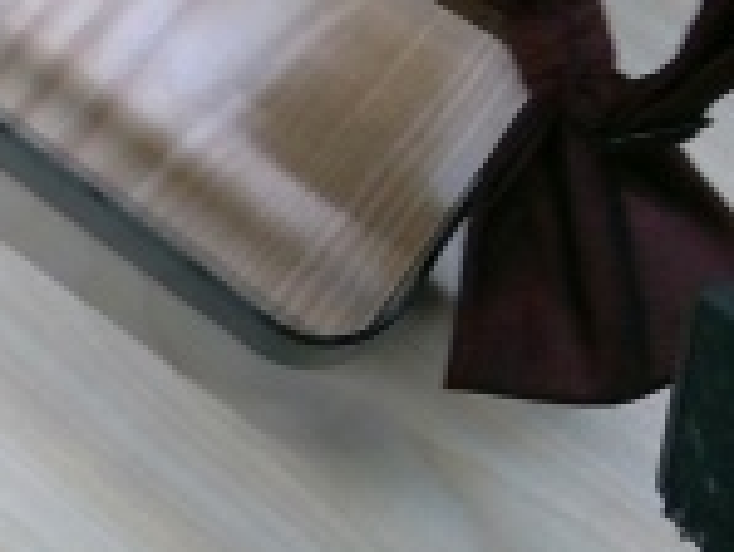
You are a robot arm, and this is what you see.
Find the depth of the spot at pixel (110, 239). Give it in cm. The range from the camera to the spot at pixel (110, 239) is 22.5 cm.
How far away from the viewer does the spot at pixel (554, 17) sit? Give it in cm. The estimated depth of the spot at pixel (554, 17) from the camera is 19.1 cm.
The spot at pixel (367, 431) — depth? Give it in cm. Along the camera's viewing axis, the spot at pixel (367, 431) is 23.2 cm out.
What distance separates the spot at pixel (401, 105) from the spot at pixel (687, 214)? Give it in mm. A string stretched from the spot at pixel (401, 105) to the spot at pixel (687, 214) would measure 74 mm.
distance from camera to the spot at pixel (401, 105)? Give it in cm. The spot at pixel (401, 105) sits 24.7 cm from the camera.
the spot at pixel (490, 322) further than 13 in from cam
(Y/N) N
